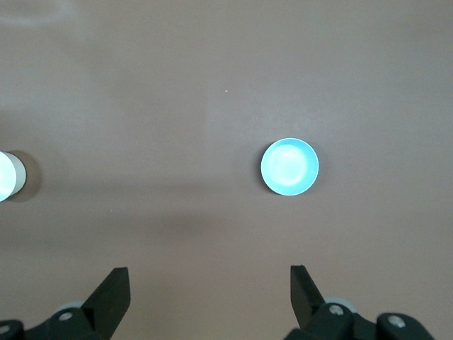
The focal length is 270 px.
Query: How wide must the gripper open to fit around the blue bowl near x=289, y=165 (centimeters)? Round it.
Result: 12 centimeters.
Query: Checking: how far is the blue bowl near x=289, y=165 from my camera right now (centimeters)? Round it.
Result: 61 centimeters.
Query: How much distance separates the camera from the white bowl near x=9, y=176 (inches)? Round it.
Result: 22 inches.
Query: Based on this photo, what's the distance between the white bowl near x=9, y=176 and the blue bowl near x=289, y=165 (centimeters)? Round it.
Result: 60 centimeters.
